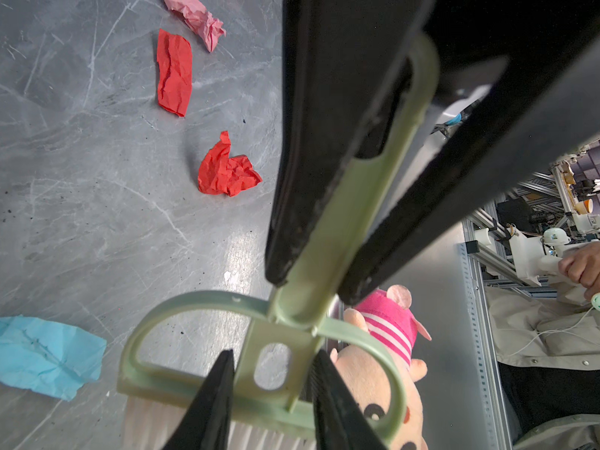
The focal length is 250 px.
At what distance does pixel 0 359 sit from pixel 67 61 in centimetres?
23.0

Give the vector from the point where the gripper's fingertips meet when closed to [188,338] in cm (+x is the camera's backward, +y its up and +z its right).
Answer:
(-13.1, -4.9, -9.2)

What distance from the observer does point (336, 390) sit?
7.4cm

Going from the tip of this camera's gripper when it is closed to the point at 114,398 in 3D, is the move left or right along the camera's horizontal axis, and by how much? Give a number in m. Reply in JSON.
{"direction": "left", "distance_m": 0.132}

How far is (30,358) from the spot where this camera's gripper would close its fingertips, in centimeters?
17.5

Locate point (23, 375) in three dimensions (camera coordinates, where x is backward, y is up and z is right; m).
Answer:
(-0.143, -0.089, -0.175)

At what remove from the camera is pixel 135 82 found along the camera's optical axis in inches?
9.54

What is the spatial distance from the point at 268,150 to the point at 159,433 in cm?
30.2

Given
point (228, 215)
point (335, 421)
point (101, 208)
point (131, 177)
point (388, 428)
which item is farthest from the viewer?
point (228, 215)

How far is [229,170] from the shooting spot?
0.267 meters

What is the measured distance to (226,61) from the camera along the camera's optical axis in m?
0.326

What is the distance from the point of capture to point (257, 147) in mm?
329

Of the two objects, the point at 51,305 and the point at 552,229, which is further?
the point at 552,229

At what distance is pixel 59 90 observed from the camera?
19.8 centimetres

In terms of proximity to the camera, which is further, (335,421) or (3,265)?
(3,265)

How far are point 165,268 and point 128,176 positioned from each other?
88mm

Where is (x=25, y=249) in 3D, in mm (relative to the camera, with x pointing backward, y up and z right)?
(-165, -17, -202)

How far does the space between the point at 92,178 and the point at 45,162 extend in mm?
33

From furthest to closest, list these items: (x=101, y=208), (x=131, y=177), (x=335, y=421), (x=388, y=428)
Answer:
(x=131, y=177), (x=101, y=208), (x=388, y=428), (x=335, y=421)

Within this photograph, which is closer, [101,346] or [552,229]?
[101,346]

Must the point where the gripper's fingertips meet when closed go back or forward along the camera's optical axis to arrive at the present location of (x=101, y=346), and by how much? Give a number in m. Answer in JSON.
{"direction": "forward", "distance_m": 0.071}

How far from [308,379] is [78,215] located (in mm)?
216

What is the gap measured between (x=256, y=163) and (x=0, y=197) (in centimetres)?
23.3

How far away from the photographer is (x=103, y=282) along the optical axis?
191mm

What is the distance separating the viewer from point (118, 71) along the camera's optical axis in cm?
23.4

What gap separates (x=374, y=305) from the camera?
32.9cm

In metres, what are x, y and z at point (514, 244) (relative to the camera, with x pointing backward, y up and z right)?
(-0.871, -0.056, 0.666)
